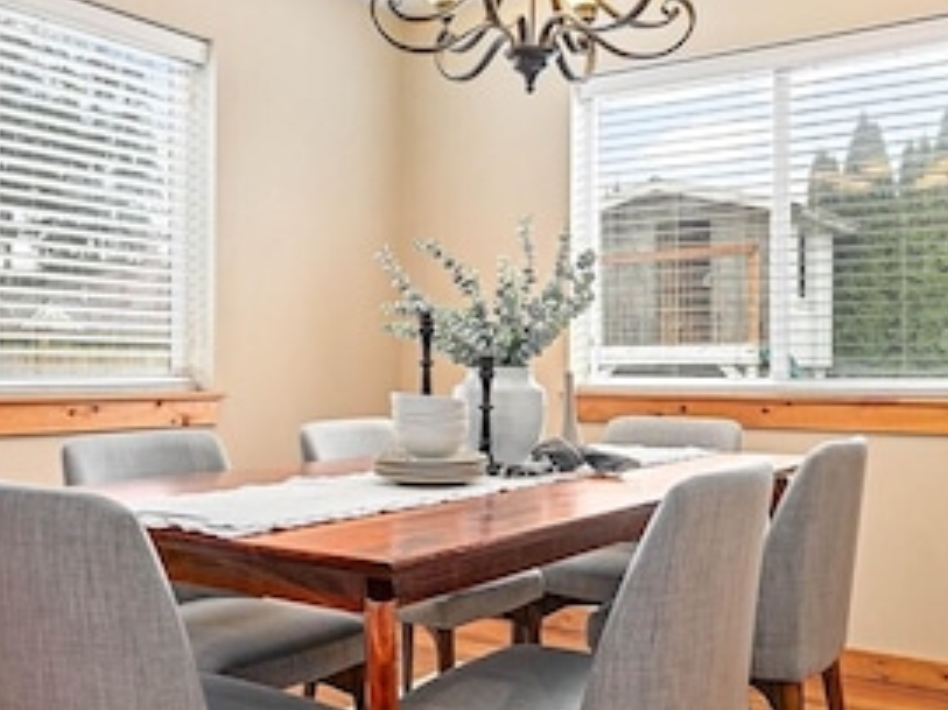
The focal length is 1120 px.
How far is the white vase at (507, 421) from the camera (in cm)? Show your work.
Edge pixels: (500, 364), (501, 465)
Actual size ≈ 22.4 cm
Apparent size = √((501 - 500)² + (465 - 364)²) = 101 px
Depth = focal length · actual size / apparent size = 1120 · 22.4 / 101 = 248.4 cm
